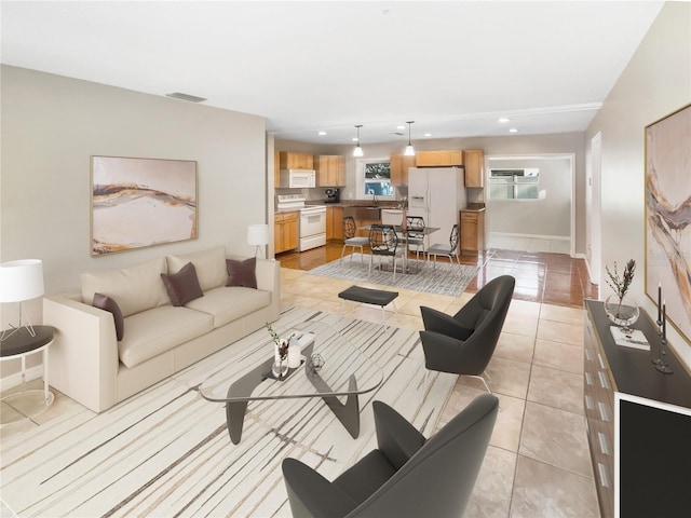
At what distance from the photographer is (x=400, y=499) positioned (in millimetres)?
1126

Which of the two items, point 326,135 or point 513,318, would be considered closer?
point 513,318

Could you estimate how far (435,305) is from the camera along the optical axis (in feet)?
16.7

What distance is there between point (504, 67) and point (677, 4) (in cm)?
142

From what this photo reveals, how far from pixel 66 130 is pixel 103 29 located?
1301 millimetres

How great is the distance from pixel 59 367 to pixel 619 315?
3890 mm

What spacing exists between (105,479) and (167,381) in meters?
1.05

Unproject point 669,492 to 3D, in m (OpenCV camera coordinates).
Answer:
(1.19, 0.86, 1.39)

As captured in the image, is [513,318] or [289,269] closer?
[513,318]

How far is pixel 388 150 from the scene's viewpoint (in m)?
9.73

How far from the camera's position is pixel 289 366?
8.27 ft

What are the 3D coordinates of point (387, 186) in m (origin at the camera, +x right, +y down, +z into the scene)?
(1.11, -1.95, 10.13)

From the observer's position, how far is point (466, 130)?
7.23 metres

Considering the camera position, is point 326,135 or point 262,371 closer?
point 262,371

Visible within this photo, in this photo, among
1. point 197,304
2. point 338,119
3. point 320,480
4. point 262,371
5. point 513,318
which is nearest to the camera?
point 320,480

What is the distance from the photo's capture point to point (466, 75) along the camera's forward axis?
11.5 ft

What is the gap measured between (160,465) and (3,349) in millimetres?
1443

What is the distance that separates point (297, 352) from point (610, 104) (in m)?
4.18

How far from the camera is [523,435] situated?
8.11 ft

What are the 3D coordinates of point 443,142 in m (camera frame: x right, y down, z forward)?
(2.30, -2.73, 8.91)

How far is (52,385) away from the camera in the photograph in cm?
306

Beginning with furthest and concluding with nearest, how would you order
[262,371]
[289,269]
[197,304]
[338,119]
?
[289,269] > [338,119] > [197,304] > [262,371]

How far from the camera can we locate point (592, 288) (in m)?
5.78
